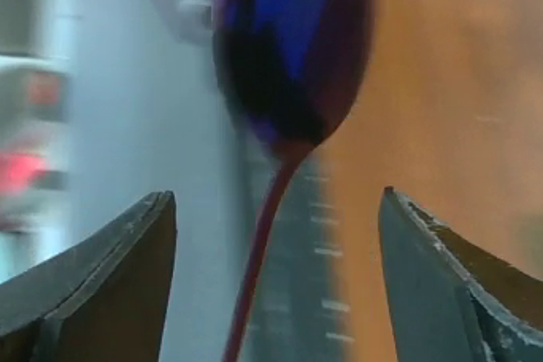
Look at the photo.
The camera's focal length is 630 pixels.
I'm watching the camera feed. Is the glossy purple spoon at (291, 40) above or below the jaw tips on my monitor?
Above.
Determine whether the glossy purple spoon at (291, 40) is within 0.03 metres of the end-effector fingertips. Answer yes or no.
No.
